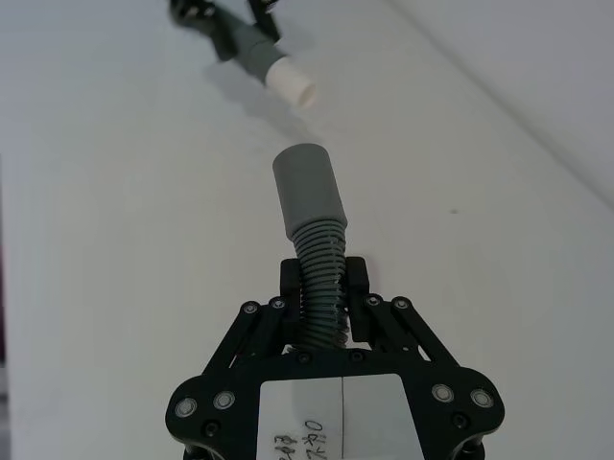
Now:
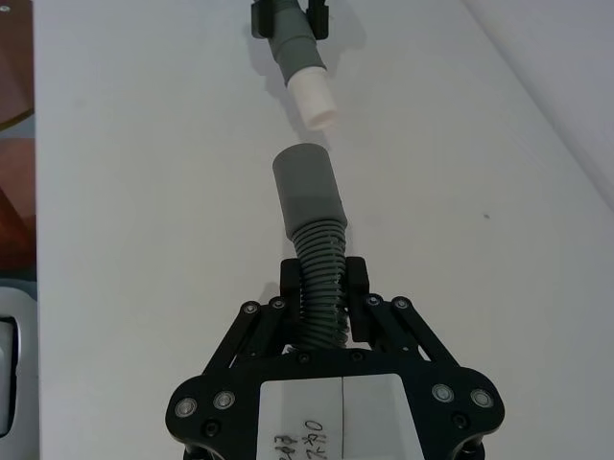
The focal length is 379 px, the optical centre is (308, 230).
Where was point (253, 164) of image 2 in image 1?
[133, 260]
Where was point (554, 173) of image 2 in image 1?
[427, 156]
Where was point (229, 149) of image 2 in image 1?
[104, 255]
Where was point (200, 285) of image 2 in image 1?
[102, 411]
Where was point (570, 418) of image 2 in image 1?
[519, 384]
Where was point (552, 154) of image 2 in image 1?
[419, 139]
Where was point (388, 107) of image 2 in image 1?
[253, 154]
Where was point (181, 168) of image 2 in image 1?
[57, 293]
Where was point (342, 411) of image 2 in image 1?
on the gripper
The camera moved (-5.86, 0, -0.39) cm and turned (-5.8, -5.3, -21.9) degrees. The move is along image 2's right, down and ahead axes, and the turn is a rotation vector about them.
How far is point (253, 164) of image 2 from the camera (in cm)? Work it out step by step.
Same point in image 1: (133, 260)
Lens distortion: small
Without the rotation = (133, 260) rotated by (5.8, 5.3, 21.9) degrees = (181, 163)
Shift in x = 181 - 253 = -72 px
Pixels from centre = 181 - 308 = -127 px
Depth = (focal length * move right - pixels from centre * move ahead) / shift = (379 * (-5.86) - (-127) * (-0.39)) / (-72) = (-2220.94 - 49.53) / (-72) = -2270.47 / (-72) = 31.5 cm
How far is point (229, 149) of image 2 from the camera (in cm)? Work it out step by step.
Same point in image 1: (104, 255)
Lens distortion: small
Without the rotation = (104, 255) rotated by (5.8, 5.3, 21.9) degrees = (157, 149)
Shift in x = 157 - 229 = -72 px
Pixels from centre = 157 - 308 = -151 px
Depth = (focal length * move right - pixels from centre * move ahead) / shift = (379 * (-5.86) - (-151) * (-0.39)) / (-72) = (-2220.94 - 58.89) / (-72) = -2279.83 / (-72) = 31.7 cm
